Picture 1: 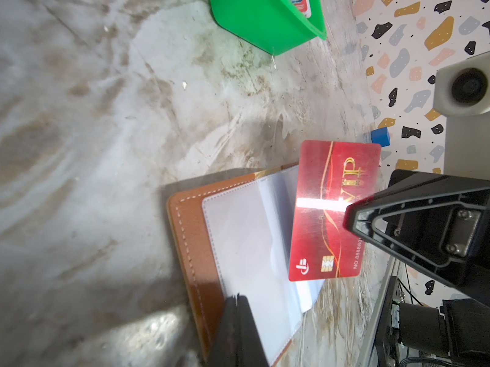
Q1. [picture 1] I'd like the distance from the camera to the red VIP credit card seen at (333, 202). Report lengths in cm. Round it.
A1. about 13 centimeters

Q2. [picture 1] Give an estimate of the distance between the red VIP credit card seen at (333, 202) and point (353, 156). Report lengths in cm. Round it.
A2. about 3 centimeters

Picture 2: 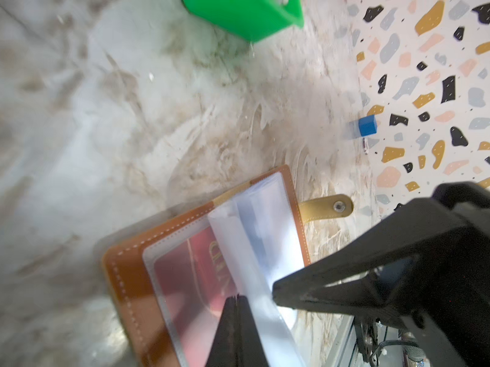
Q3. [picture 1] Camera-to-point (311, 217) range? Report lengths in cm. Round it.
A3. about 13 centimeters

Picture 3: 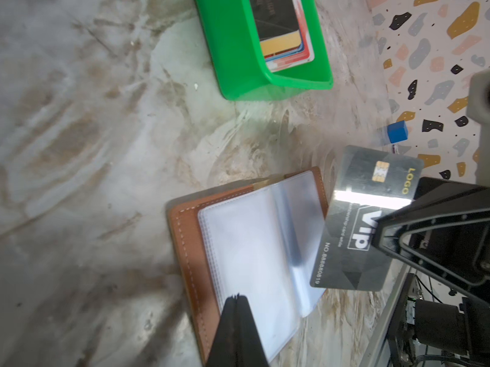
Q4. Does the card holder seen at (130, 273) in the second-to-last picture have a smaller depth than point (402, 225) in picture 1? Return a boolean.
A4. true

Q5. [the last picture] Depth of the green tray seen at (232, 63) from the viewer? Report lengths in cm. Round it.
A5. about 12 centimeters

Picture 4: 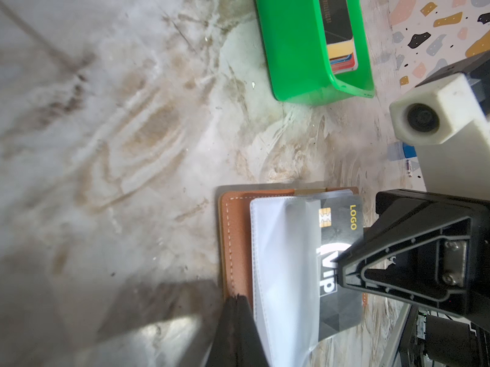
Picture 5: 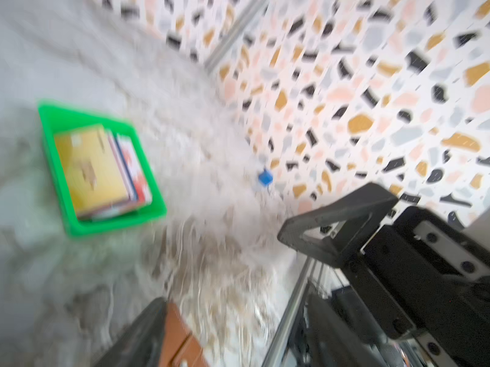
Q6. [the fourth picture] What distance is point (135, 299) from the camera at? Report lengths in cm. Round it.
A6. about 7 centimeters

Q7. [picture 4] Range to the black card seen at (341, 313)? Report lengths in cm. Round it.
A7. about 14 centimeters

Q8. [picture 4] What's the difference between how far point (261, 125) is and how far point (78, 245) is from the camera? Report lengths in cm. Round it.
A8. about 7 centimeters

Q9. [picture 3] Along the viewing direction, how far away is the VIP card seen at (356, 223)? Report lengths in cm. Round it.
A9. about 13 centimeters

